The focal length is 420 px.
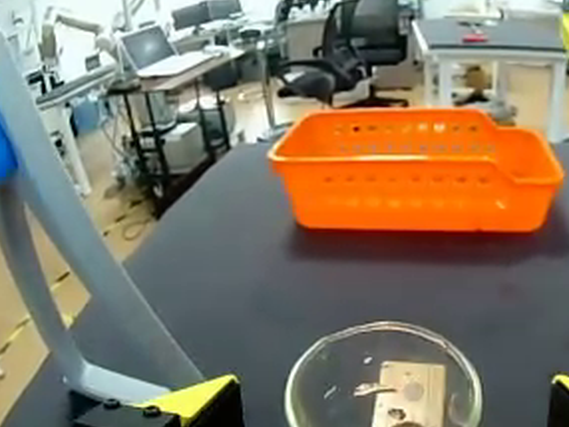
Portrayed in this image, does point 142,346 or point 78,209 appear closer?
point 78,209

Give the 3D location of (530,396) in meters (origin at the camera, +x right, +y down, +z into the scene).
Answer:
(0.157, 0.124, 0.227)

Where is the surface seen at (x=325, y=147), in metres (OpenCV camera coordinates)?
(0.051, -0.084, 0.538)

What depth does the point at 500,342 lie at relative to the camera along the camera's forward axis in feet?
0.90

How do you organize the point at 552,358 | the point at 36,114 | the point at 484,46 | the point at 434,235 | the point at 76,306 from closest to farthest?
the point at 36,114 < the point at 552,358 < the point at 434,235 < the point at 484,46 < the point at 76,306

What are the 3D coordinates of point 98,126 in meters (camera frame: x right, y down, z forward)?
(-2.289, -1.030, 4.681)

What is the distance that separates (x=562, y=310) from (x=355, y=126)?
33.2 centimetres

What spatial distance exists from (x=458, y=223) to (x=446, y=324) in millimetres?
131

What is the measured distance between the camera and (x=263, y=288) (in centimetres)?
38.8

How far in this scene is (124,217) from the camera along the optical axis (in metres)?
2.38

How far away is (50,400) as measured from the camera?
30.8 cm

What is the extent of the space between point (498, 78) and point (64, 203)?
3143 millimetres

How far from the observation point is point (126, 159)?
2790 millimetres

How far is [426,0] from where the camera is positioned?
436.9 centimetres

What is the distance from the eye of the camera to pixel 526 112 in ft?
9.17

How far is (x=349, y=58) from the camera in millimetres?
2353

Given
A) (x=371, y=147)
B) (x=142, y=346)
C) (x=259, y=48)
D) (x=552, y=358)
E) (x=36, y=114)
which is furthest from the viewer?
(x=259, y=48)

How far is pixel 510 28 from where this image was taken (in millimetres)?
1864

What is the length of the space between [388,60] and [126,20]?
75.53 inches

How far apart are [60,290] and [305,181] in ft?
6.20

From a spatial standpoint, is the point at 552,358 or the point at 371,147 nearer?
the point at 552,358

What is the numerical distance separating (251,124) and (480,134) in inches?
118.17

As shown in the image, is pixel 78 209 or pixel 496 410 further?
pixel 496 410
